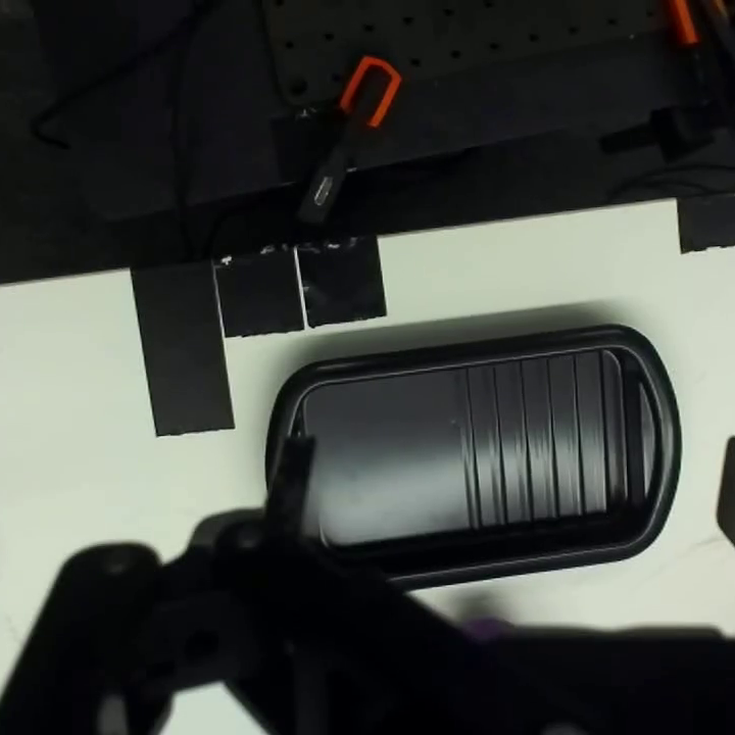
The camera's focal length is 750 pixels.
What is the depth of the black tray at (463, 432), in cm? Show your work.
Physical span ≈ 15.3 cm
Edges: (460, 344), (490, 575)
Span in pixels = √((490 - 460)² + (575 - 344)²) = 233 px
Depth = focal length · physical span / span in pixels = 750 · 15.3 / 233 = 49.2 cm
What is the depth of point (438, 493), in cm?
49.6
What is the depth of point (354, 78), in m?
0.459
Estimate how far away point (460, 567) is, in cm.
48.6
